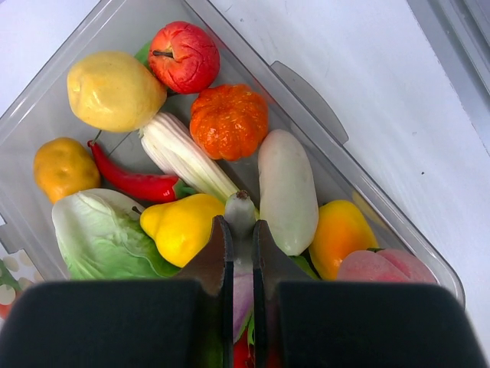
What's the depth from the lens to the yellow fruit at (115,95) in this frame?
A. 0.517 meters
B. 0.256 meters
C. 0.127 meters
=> B. 0.256 meters
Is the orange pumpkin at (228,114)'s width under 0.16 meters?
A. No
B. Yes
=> B. Yes
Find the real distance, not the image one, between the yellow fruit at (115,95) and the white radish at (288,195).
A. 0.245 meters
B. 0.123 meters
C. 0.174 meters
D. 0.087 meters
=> C. 0.174 meters
